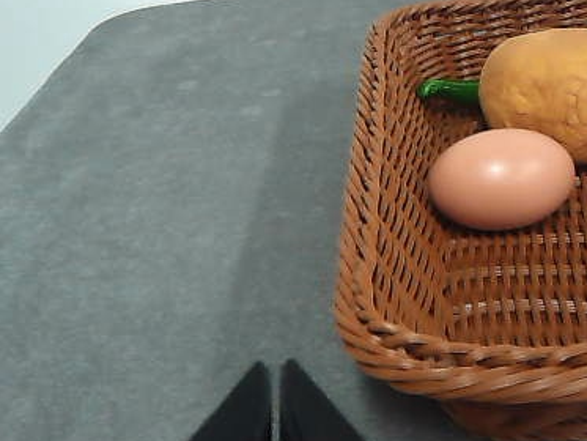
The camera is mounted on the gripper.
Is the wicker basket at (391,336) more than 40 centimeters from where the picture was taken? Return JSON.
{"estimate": false}
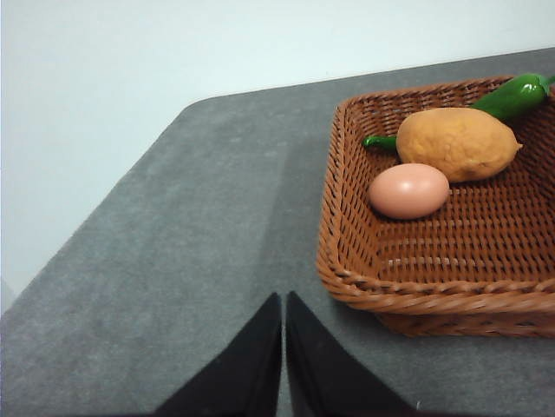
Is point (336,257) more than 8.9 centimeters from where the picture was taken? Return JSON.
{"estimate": true}
